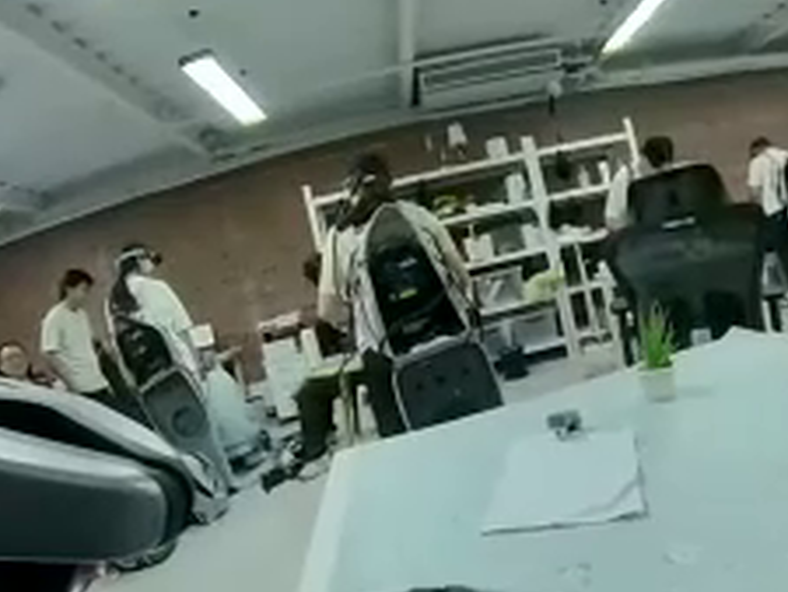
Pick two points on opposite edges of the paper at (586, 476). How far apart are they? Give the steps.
Actual size: about 15.2 cm
Opposite edges: (494, 486), (637, 472)
Size in pixels = sqrt((637 - 494)^2 + (486 - 472)^2) = 144 px
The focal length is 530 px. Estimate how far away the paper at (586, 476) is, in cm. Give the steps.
Distance from the camera = focal length * actual size / size in pixels = 530 * 15.2 / 144 = 55.9 cm
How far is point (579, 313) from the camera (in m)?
4.717
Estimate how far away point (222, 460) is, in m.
2.842
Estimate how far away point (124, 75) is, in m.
3.216
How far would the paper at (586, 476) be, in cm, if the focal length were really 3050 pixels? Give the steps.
Distance from the camera = focal length * actual size / size in pixels = 3050 * 15.2 / 144 = 321.9 cm
